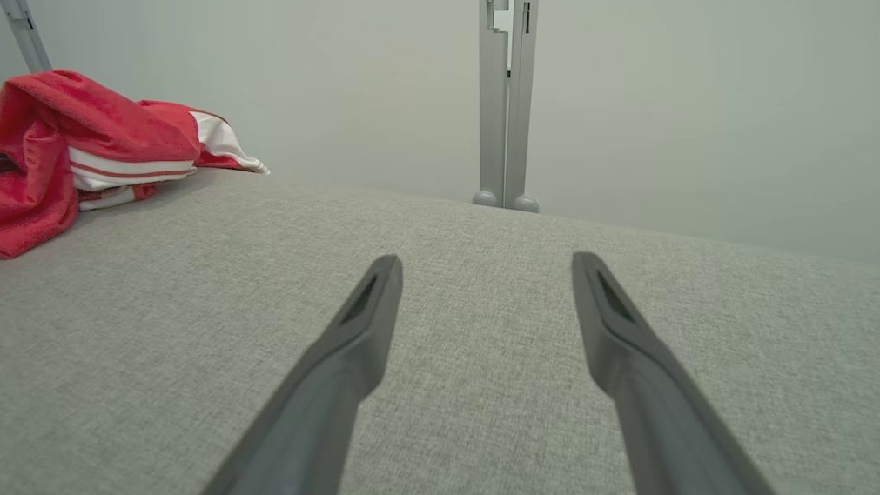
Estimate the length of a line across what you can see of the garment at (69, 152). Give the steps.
True size: about 10.4 cm
Edges: (43, 72), (88, 209)
Size in the image = sqrt((88 - 43)^2 + (209 - 72)^2) = 144 px
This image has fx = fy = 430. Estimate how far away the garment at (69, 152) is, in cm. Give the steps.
Distance = focal length * true size / size in the image = 430 * 10.4 / 144 = 31.1 cm
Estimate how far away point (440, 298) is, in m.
0.226
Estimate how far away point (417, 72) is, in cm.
62.0
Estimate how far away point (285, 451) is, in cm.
6.2
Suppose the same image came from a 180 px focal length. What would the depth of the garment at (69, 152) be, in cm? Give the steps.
Distance = focal length * true size / size in the image = 180 * 10.4 / 144 = 13.0 cm
